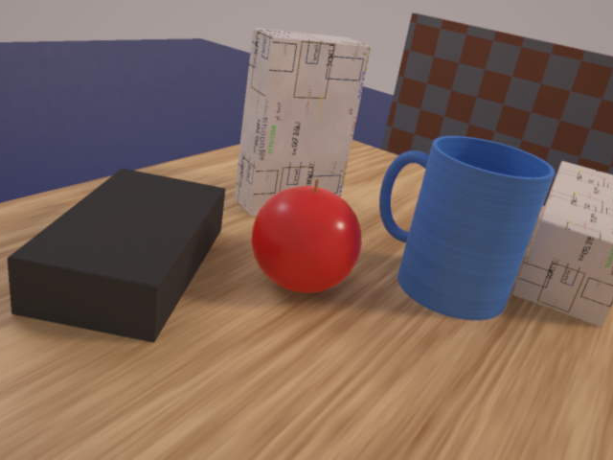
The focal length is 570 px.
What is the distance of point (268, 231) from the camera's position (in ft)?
1.270

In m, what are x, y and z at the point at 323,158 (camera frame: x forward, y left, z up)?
(0.534, -0.016, 0.067)

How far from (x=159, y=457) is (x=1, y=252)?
0.220 meters

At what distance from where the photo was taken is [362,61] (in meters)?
0.506

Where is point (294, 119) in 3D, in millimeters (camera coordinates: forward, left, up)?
(499, 10, 97)

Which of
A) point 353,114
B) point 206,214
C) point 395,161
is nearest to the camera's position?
point 206,214

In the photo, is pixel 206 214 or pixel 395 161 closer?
pixel 206 214

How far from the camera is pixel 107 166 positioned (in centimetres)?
268.8

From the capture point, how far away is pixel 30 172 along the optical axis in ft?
8.175

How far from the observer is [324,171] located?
1.774ft

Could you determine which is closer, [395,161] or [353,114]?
[395,161]

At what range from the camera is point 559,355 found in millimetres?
400

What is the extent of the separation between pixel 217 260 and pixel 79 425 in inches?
7.24

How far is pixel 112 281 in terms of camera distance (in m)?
0.327

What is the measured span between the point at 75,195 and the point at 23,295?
185mm

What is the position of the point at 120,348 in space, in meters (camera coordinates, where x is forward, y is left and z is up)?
(0.334, 0.109, -0.069)

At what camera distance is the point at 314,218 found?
381 mm

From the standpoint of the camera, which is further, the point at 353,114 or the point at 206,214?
the point at 353,114

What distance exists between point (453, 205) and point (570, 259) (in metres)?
0.118

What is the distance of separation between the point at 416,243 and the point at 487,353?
0.094 m

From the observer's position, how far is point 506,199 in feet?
1.247

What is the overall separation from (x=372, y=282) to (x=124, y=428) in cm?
22.8

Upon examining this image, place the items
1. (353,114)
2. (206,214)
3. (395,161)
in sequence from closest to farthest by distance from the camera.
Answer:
(206,214) → (395,161) → (353,114)
